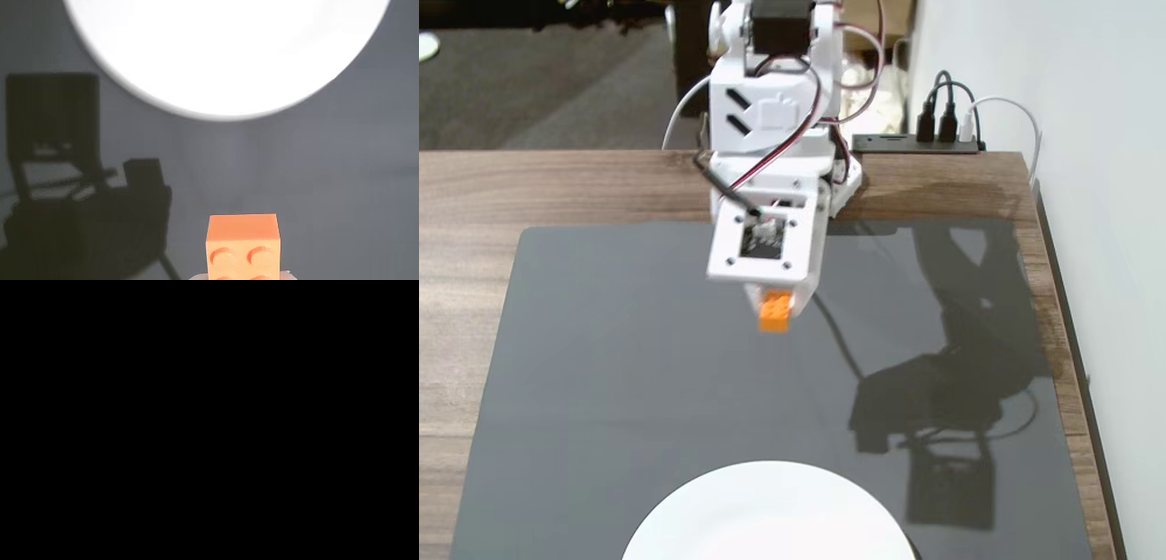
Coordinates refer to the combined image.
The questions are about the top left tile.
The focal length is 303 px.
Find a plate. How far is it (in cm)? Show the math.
Position in the image: (231, 21)
Edges: (78, 31), (374, 31)
Size in the image = 374 - 78 = 296 px
Actual size ~ 17.0 cm
Depth = focal length * actual size / size in the image = 303 * 17.0 / 296 = 17.4 cm
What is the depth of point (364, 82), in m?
0.19
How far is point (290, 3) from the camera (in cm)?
18.9
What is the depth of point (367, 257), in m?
0.20
